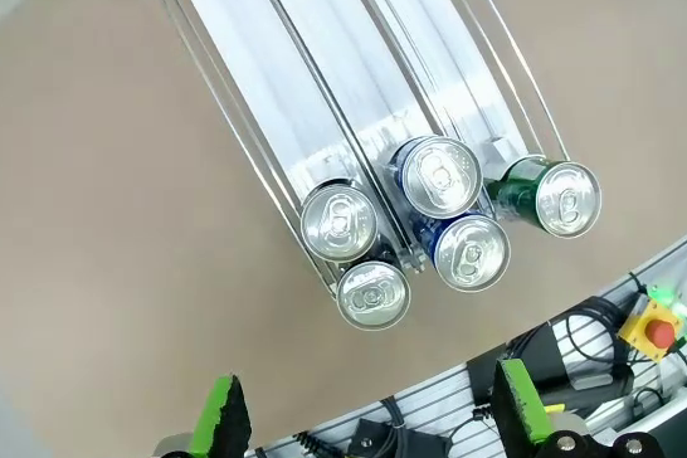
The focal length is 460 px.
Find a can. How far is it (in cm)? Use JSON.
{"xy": [437, 169], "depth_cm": 27.8}
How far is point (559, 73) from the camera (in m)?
0.39
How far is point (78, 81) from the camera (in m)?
0.40
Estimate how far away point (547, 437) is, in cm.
9.7
